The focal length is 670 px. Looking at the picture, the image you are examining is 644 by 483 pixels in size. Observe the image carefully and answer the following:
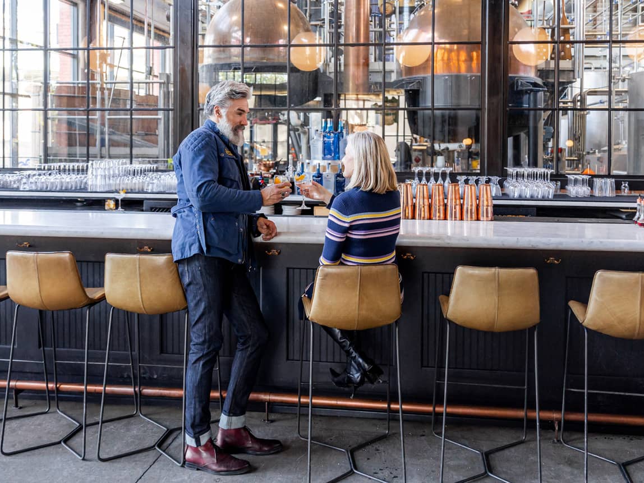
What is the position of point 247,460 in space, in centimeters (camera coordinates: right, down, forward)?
(-34, 101, 311)

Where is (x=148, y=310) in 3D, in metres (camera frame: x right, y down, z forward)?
(-0.80, 0.32, 3.10)

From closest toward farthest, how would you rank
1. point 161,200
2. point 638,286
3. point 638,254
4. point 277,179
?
1. point 638,286
2. point 638,254
3. point 277,179
4. point 161,200

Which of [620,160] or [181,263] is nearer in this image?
[181,263]

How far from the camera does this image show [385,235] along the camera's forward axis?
303 cm

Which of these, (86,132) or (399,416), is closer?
(399,416)

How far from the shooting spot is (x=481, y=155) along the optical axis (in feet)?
22.7

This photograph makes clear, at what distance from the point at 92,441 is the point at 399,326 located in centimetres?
166

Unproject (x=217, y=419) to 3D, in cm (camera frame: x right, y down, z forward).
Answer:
(-55, 94, 355)

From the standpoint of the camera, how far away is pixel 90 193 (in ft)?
21.9

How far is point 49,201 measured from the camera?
6748 millimetres

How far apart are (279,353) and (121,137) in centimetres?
481

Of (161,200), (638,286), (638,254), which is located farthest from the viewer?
(161,200)

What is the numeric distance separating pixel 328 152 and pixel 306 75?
6.12 ft

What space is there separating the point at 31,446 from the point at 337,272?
69.2 inches

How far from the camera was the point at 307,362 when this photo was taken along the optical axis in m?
3.59

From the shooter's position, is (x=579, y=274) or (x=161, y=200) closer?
(x=579, y=274)

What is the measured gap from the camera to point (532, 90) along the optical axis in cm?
694

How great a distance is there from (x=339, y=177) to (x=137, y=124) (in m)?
3.83

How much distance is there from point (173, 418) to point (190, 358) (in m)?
0.80

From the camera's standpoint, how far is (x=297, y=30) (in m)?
6.97

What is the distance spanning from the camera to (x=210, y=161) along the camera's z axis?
2.88 metres

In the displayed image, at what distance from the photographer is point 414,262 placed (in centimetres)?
345
